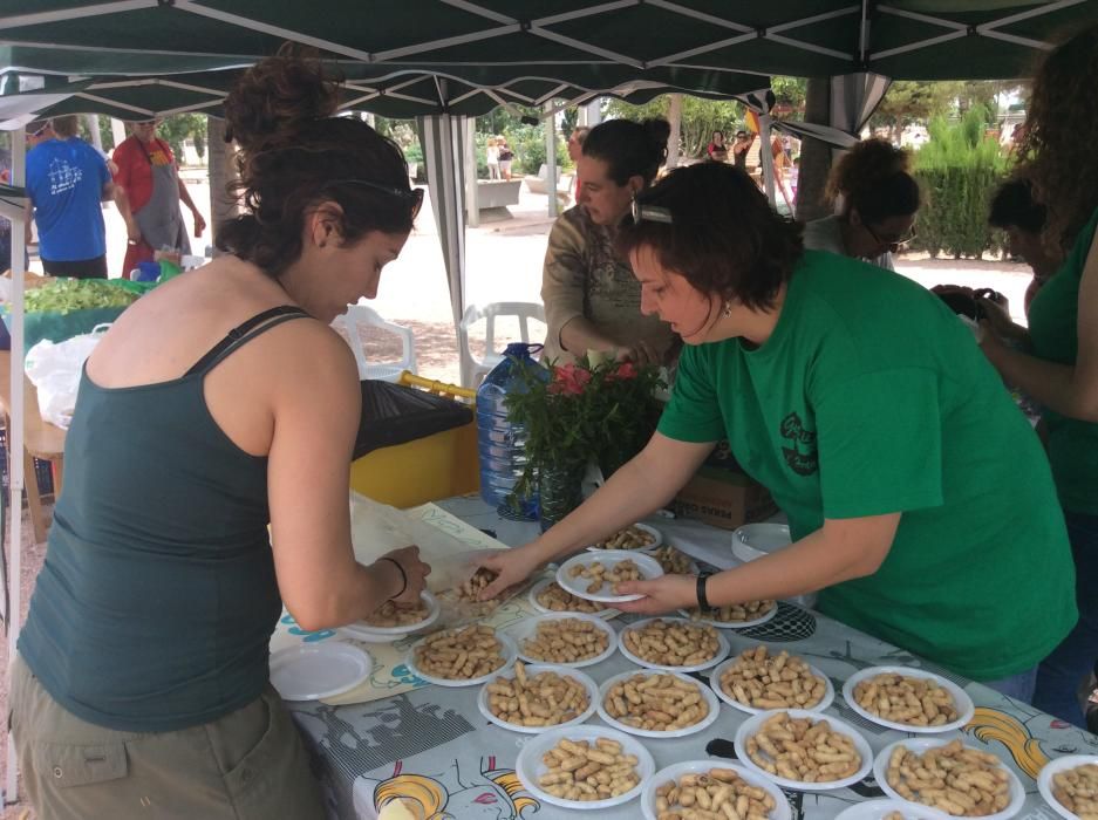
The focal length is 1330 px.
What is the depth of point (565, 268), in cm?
341.0
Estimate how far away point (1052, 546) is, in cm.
212.1
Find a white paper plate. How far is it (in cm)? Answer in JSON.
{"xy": [590, 733], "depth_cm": 187.5}
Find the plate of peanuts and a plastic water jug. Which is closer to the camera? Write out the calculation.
Plate of peanuts: pixel (803, 750), depth ≈ 181.5 cm
Plastic water jug: pixel (503, 431), depth ≈ 267.5 cm
Depths: 181.5 < 267.5
Closer to the camera: plate of peanuts
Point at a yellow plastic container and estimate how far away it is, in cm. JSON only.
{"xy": [422, 459], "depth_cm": 281.5}
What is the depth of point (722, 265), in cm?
194.8
